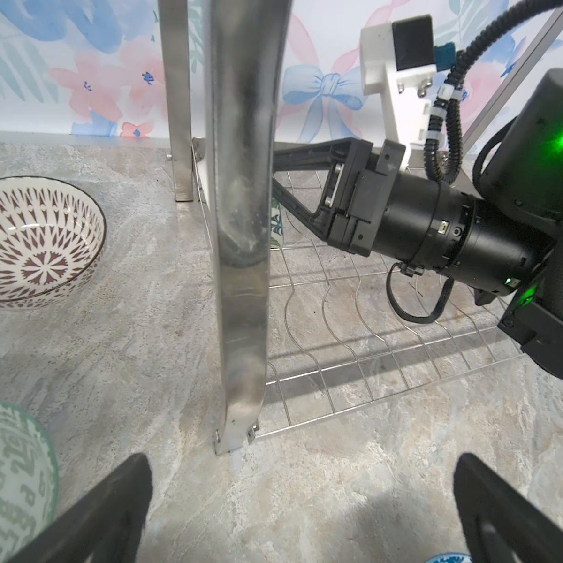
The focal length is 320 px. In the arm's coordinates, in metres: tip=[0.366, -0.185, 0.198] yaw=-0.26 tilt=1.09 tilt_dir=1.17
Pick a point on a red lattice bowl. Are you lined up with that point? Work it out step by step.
Red lattice bowl: at (8, 245)
Spot straight below the gripper: (242, 503)
Error right in the image ≈ -0.221 m
Error up in the image ≈ 0.174 m
Image right, in the arm's axes = (cos(yaw), sin(yaw)) = (cos(-0.26), sin(-0.26)) = (0.966, -0.257)
Image up, in the arm's axes = (-sin(yaw), cos(yaw)) = (0.257, 0.966)
Move = error right × image right + error up × image up = -0.221 × (0.966, -0.257) + 0.174 × (0.257, 0.966) = (-0.169, 0.225) m
New position = tip + move = (0.366, -0.185) + (-0.169, 0.225) = (0.197, 0.040) m
Distance to move = √((-0.169)² + 0.225²) = 0.281 m
Lined up (within 0.02 m)? 0.281 ≥ 0.02, so no
